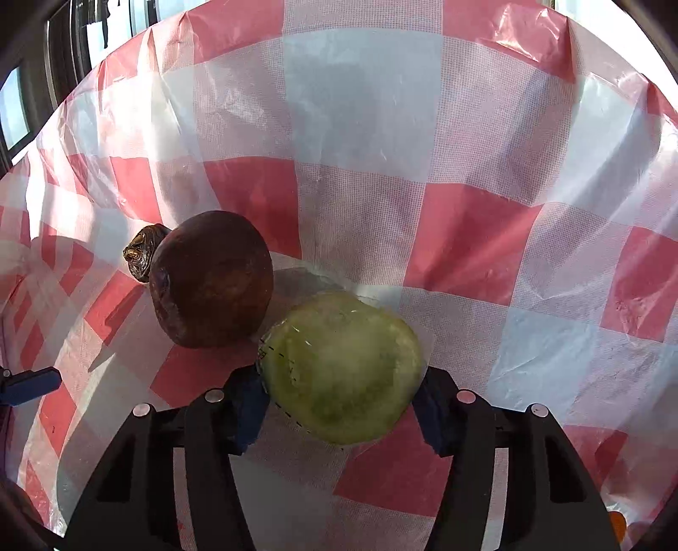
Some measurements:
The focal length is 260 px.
what is distance of pixel column 491, row 86 to the camera
Pixel column 491, row 86 sits about 5.7 cm away.
Pixel column 135, row 359 — depth?
The camera is 12.1 cm from pixel column 135, row 359.
Tell me how far into the scene pixel column 362, row 294 sits, measured from the camera.
It's roughly 13.3 cm from the lens.
depth of pixel column 208, row 271
Its depth is about 8.6 cm.
Guess how far pixel column 369, row 444 is from the lens.
9.9 cm, roughly.
What is the distance between pixel column 491, row 86 and pixel column 362, row 294, measured point to point?
11.1 cm
I'd like the distance from the camera to pixel column 198, row 282.
It's 8.4 cm away.
From the camera, how far is pixel column 444, row 226?
Its depth is about 9.9 cm.
